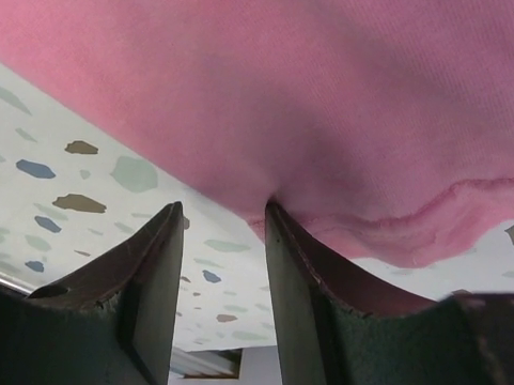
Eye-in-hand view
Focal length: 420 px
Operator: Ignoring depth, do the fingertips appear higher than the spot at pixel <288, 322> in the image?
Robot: yes
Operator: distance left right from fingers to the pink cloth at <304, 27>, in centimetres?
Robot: 1.8 cm right
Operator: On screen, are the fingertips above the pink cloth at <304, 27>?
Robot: no
